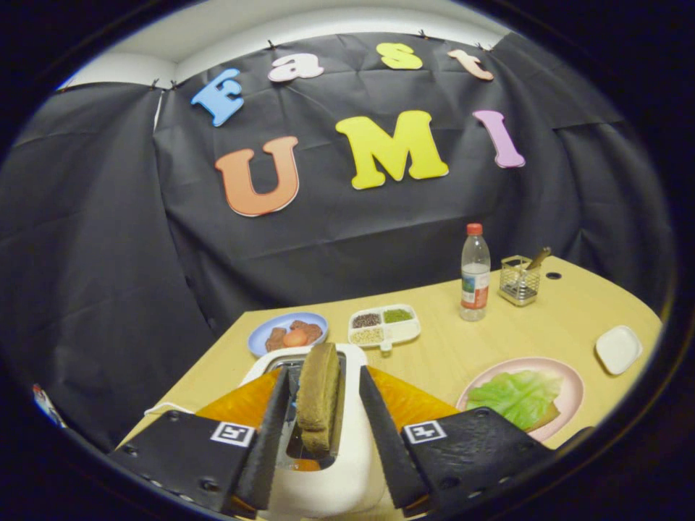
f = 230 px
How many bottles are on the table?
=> Just one.
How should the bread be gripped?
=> Gently, without squashing it.
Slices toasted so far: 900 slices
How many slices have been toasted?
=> So far, 900 slices have been toasted.
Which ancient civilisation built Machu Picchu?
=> Machu Picchu was built by the Inca.
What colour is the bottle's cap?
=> Red
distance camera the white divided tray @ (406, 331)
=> 463 mm
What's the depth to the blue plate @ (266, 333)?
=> 554 mm
